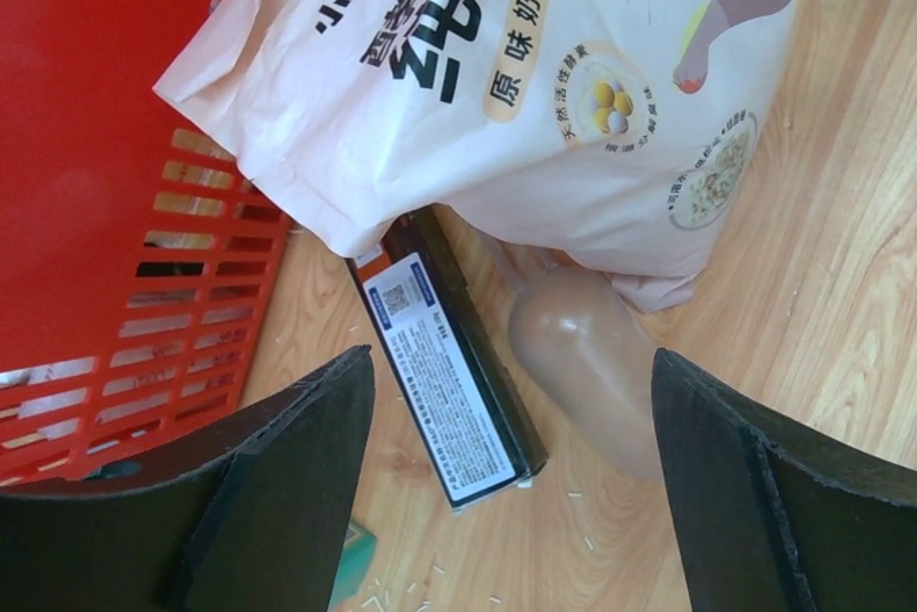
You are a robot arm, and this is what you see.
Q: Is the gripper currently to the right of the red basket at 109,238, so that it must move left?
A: yes
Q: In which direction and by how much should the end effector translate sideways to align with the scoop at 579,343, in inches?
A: right 1.2 inches
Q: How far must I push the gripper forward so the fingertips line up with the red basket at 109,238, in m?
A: 0.094 metres
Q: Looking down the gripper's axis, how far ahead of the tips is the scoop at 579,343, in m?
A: 0.075 metres
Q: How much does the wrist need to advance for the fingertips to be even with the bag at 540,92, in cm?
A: 6.3 centimetres
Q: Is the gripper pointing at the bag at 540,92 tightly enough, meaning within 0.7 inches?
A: no
